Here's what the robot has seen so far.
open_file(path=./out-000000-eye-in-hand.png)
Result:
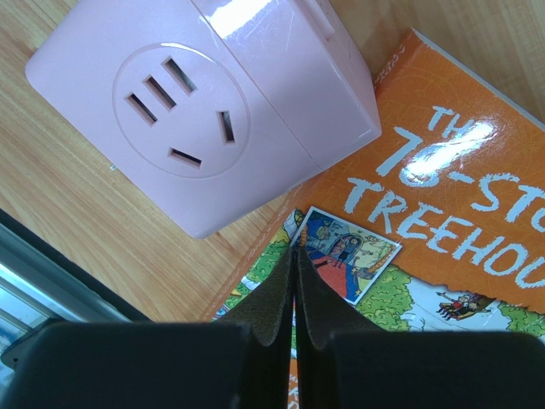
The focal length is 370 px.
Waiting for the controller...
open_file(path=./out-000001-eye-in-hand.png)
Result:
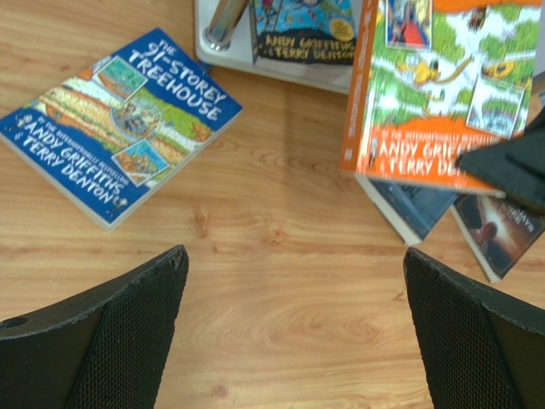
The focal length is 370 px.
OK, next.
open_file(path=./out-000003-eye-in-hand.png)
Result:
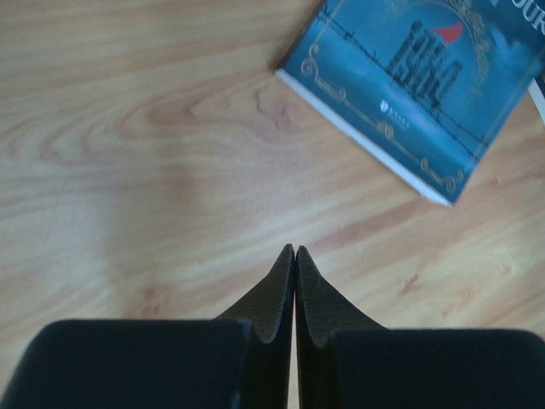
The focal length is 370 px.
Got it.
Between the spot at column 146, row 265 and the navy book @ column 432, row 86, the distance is 20.7 centimetres.
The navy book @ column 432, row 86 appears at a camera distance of 22.7 centimetres.
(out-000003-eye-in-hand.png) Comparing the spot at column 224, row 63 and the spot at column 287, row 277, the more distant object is the spot at column 224, row 63.
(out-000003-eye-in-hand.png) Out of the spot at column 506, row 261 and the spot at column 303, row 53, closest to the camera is the spot at column 303, row 53.
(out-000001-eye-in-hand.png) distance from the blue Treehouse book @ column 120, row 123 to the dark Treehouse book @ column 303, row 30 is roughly 21.1 centimetres
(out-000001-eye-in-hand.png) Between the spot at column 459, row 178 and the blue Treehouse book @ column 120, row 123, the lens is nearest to the spot at column 459, row 178.
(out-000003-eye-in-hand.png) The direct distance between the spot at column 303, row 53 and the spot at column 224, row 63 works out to 4.4 centimetres.
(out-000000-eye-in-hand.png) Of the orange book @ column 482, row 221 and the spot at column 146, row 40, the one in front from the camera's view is the spot at column 146, row 40.
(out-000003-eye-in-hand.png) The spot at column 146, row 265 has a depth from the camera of 22.2 centimetres.
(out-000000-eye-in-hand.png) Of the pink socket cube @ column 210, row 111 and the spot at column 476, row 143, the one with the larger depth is the spot at column 476, row 143.
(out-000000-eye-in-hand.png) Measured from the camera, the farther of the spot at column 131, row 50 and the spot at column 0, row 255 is the spot at column 0, row 255.
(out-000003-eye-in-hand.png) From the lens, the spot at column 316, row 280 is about 10.6 centimetres away.
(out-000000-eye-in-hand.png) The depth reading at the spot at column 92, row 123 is 8.9 centimetres.
